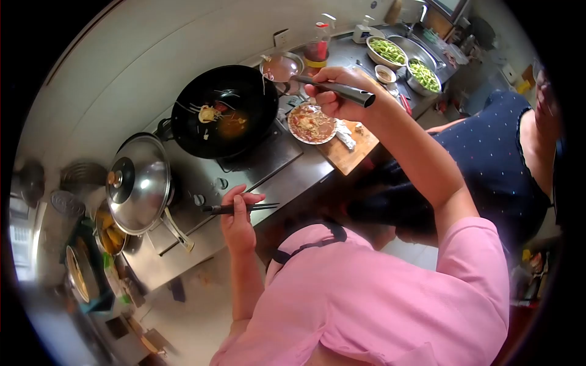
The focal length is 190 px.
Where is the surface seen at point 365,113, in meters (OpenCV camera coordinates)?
(0.118, -0.097, 0.232)

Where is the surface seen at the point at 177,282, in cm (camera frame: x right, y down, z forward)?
(-84.6, 82.4, 120.6)

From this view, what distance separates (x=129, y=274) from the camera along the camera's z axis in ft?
1.87

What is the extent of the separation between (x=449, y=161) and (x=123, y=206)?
84.1 cm

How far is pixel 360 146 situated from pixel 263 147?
37.5 cm

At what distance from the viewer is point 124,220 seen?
469mm

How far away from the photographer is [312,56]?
2.166 ft

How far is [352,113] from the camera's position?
0.24 meters

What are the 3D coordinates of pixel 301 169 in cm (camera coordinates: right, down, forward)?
(7.5, -4.6, 68.8)

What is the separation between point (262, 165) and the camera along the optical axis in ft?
2.25

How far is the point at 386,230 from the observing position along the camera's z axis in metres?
1.28

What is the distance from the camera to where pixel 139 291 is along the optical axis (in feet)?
1.78

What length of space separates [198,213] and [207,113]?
41.9 centimetres

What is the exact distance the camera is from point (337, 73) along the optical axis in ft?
0.75

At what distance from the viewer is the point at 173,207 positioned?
690 millimetres

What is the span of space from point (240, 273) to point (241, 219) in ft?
0.37

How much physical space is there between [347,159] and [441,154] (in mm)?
463
